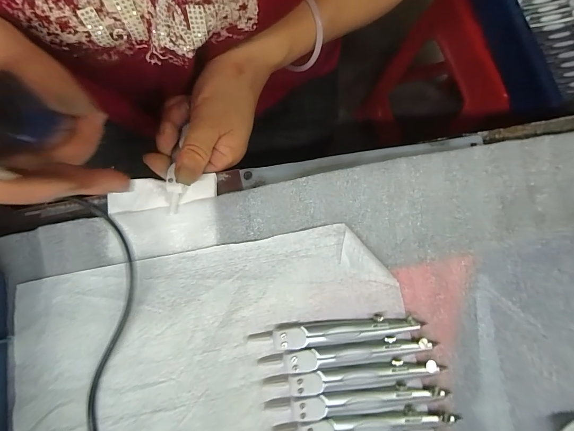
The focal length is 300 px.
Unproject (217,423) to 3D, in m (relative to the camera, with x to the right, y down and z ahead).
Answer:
(-0.048, 0.144, 0.205)

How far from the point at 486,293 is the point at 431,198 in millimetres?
84

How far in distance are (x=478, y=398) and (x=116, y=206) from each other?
0.307 m

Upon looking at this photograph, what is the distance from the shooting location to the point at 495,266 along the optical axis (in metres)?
0.229

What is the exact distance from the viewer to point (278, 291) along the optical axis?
0.222 meters

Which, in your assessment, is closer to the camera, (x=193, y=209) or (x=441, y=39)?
(x=193, y=209)

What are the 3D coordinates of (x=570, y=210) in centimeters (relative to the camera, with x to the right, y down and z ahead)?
(23.2, -0.4, 24.4)

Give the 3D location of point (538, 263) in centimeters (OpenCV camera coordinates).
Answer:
(19.5, 3.7, 23.1)

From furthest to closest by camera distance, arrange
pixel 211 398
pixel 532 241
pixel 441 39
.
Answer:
pixel 441 39 → pixel 532 241 → pixel 211 398

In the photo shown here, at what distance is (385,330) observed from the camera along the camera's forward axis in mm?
220

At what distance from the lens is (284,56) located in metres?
0.241

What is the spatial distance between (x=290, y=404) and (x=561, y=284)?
0.224m

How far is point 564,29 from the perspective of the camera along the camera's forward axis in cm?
42.9

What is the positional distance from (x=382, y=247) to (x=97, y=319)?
0.218 m

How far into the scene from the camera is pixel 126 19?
0.194m

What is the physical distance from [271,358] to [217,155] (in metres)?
0.162

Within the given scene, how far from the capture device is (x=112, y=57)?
21.6 cm

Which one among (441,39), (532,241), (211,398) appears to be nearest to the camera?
(211,398)

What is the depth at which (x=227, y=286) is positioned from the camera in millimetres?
225

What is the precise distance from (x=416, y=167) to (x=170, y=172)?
0.190m

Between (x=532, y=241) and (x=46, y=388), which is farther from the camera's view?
(x=532, y=241)

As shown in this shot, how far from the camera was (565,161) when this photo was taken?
242 millimetres
